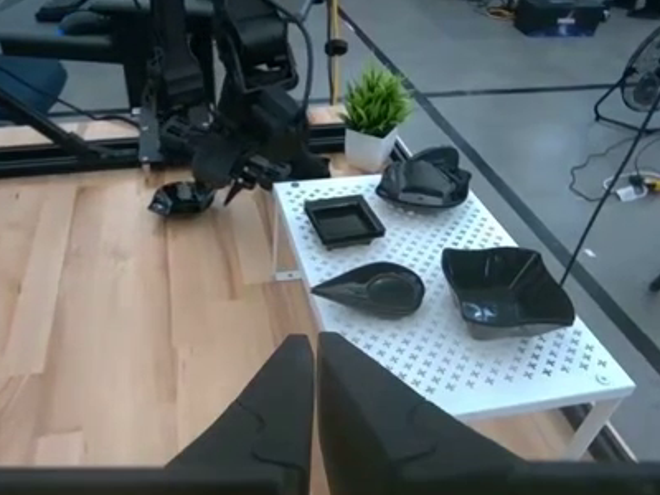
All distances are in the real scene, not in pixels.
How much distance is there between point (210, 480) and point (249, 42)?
612 mm

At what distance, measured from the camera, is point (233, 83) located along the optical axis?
0.619m

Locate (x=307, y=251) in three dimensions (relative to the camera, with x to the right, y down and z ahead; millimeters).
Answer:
(-23, 4, 513)

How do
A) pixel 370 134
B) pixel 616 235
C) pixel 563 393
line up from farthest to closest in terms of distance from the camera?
pixel 616 235 > pixel 370 134 > pixel 563 393

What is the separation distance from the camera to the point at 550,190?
102.78 inches

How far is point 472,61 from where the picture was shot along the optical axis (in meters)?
3.798

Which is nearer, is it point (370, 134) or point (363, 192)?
point (363, 192)

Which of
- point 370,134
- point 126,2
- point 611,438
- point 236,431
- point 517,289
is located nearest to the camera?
point 236,431

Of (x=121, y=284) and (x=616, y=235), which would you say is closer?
(x=121, y=284)

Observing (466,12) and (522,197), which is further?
(466,12)

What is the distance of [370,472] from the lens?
0.069 meters

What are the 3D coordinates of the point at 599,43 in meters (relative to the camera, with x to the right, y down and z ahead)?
(1.980, -1.509, 4.253)

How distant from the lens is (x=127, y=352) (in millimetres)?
566

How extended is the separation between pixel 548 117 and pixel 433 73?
0.798 metres

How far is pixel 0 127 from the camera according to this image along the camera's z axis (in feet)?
2.964

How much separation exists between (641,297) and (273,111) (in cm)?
192.3

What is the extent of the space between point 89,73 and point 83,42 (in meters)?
1.826

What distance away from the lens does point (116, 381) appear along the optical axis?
534mm

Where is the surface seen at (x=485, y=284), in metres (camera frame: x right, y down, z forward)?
(0.127, 0.031, 0.458)

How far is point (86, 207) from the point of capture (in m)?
0.759

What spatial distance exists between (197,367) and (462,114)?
9.467 ft

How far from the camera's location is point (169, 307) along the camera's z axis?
62.2 cm

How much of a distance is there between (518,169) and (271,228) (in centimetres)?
225.4
